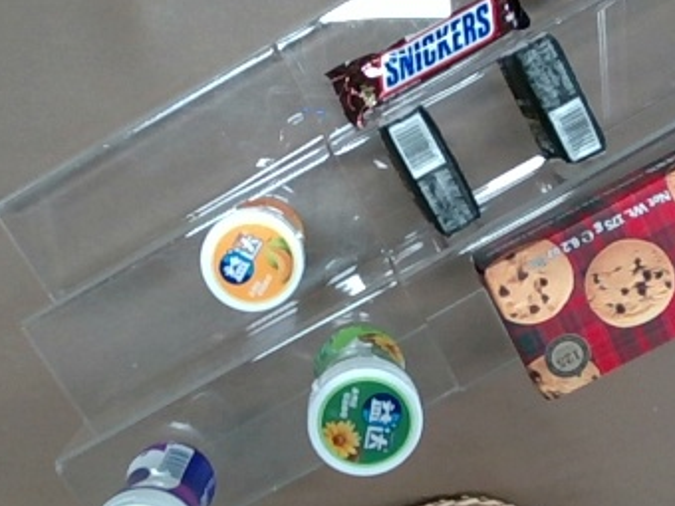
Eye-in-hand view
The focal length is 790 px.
Taking 40 centimeters as the threshold, is pixel column 658, row 433 beyond it from the camera?
Yes

How far off is pixel column 286, row 80 from whoever took this picture, in cm?
About 55.8 centimeters

Using depth, how far is pixel column 658, row 433 from pixel column 286, row 80, in cm?
About 39.0 centimeters

What's the 3D distance pixel column 370, row 120 to pixel column 596, row 338, in cm?
About 18.2 centimeters

i need the depth for pixel column 596, row 338
Answer in cm.
About 41.2 centimeters

How far away does pixel column 370, row 120 sit from the point where this was shot, in cm?
About 47.2 centimeters

Estimate depth: pixel column 280, row 254. Answer in cm.
About 40.0 centimeters

dist pixel column 280, row 254 to pixel column 427, row 20, in cm?
About 24.1 centimeters

